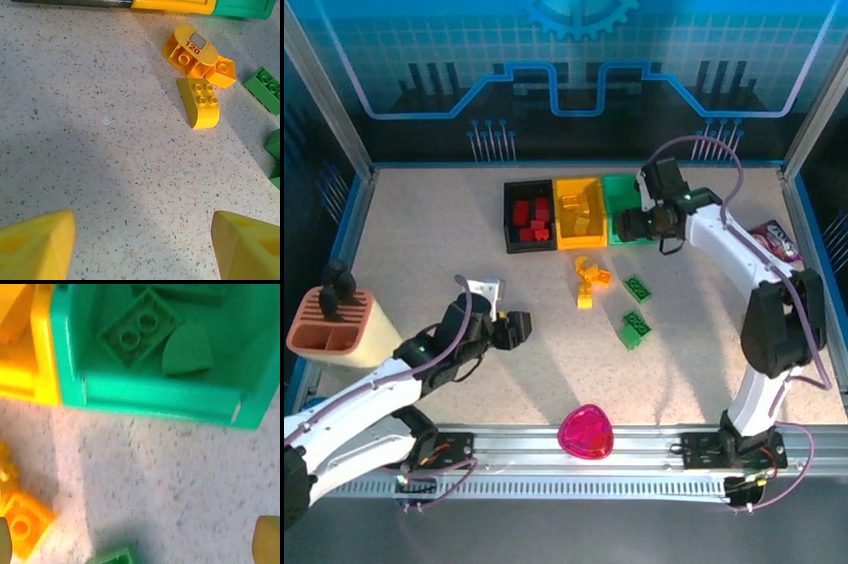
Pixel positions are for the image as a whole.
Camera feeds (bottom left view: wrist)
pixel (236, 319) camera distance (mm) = 225
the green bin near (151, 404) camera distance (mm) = 204
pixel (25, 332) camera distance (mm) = 244
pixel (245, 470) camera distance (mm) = 235
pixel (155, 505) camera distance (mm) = 237
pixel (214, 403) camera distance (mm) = 198
